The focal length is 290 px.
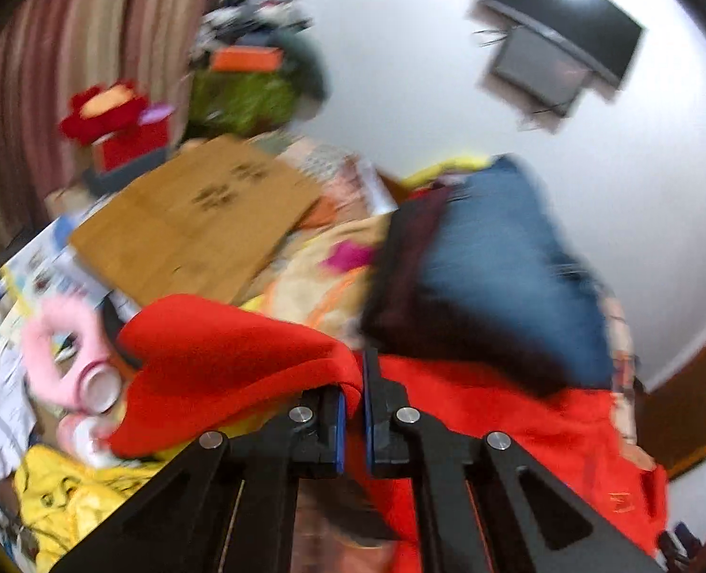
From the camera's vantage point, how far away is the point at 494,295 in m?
0.20

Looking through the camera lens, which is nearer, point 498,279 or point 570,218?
point 498,279

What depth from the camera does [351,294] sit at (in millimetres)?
382

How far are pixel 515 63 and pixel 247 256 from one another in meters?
1.25

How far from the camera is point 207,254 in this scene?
42.0 centimetres

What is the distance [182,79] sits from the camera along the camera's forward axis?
3.068 feet

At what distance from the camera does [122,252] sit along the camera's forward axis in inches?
13.66

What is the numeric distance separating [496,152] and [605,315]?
3.837 feet

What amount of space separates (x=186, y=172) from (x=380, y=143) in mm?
1077

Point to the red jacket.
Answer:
[241, 354]

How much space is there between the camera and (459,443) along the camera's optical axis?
0.06 m

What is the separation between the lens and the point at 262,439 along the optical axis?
63 millimetres

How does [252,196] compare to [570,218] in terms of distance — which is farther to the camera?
[570,218]

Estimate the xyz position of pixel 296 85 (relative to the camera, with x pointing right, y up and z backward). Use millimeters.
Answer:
(-284, 1009, -1187)

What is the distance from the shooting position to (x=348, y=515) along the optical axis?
0.607 feet

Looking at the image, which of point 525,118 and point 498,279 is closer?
point 498,279

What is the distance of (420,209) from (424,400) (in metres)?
0.22

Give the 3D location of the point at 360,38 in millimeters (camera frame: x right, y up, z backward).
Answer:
(35, 1198, -1024)
